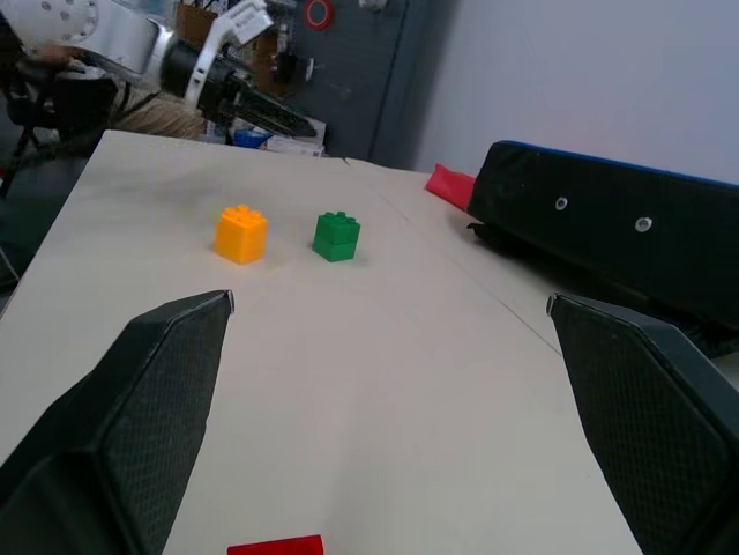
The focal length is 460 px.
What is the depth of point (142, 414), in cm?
6.1
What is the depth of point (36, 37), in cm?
33.9
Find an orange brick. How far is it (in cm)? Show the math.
Pixel: (243, 230)
Edge pixels: (239, 262), (244, 206)
Size in pixels = sqrt((244 - 239)**2 + (262 - 206)**2) = 56 px
Real size ~ 4.8 cm
Depth = focal length * real size / size in pixels = 460 * 4.8 / 56 = 39.4 cm
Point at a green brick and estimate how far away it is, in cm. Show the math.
Pixel: (335, 253)
Edge pixels: (313, 247), (355, 254)
Size in pixels = sqrt((355 - 313)**2 + (254 - 247)**2) = 43 px
Real size ~ 4.1 cm
Depth = focal length * real size / size in pixels = 460 * 4.1 / 43 = 43.9 cm
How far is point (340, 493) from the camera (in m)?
0.210
